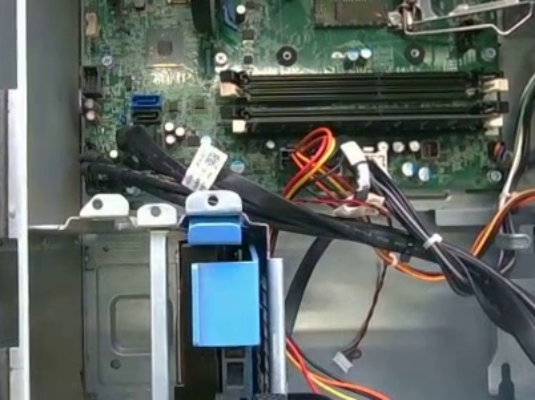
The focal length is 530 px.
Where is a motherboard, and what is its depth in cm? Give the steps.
Pixel: (245, 17)
Edge pixels: (84, 43), (497, 43)
Size in the image = 497 - 84 = 413 px
Actual size ≈ 24.2 cm
Depth = focal length · actual size / size in the image = 530 · 24.2 / 413 = 31.1 cm
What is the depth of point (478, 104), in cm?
29.3
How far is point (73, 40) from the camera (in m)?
0.292
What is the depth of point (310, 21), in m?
0.310
